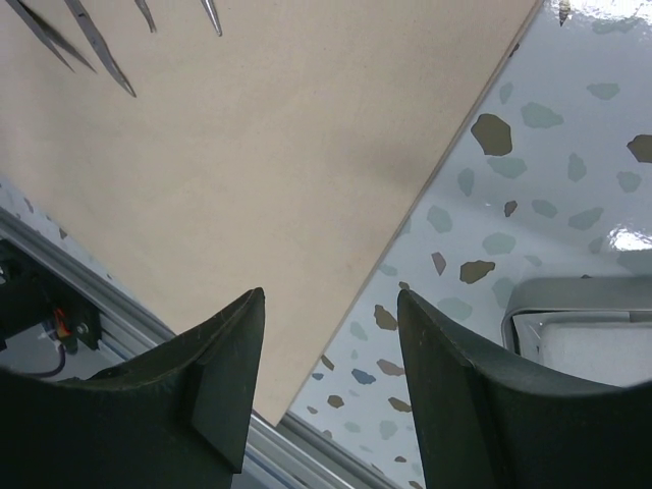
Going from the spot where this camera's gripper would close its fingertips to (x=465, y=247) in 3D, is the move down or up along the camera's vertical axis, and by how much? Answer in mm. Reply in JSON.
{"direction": "up", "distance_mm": 20}

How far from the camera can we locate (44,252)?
0.48 meters

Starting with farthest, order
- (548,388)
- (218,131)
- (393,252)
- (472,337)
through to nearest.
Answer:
(218,131)
(393,252)
(472,337)
(548,388)

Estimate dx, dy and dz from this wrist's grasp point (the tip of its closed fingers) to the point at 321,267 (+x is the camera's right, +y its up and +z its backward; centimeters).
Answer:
(-0.7, 0.7, -11.4)

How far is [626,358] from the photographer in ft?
0.58

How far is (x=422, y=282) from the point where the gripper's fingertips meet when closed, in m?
0.10

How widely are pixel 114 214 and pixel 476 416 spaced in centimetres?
38.1

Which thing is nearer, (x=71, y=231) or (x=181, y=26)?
(x=181, y=26)

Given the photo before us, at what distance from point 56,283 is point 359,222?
0.43 m

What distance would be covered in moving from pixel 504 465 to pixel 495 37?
165 mm

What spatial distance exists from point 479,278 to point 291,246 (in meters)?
0.12

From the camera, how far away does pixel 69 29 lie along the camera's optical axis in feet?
0.99

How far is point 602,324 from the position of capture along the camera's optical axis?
0.18 metres

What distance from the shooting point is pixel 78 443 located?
47 millimetres

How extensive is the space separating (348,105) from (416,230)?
7.6 cm

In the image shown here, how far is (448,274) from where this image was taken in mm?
222

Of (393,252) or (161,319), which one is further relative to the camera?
(161,319)

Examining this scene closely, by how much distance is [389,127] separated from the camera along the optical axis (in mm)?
204

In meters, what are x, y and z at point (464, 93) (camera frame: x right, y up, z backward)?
(0.059, 0.071, -0.180)

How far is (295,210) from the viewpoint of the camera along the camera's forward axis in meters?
0.26

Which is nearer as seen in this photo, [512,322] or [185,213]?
[512,322]

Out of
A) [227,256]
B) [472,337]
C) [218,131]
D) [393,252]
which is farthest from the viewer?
[227,256]

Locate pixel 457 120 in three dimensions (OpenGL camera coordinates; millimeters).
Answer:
(58, 61, -186)

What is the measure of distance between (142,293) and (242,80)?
25.3 cm

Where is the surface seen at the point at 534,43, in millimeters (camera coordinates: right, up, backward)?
(82, 85, -162)

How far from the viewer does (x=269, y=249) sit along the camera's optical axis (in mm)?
281

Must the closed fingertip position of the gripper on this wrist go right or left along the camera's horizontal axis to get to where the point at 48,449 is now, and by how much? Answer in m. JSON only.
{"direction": "left", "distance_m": 0.029}
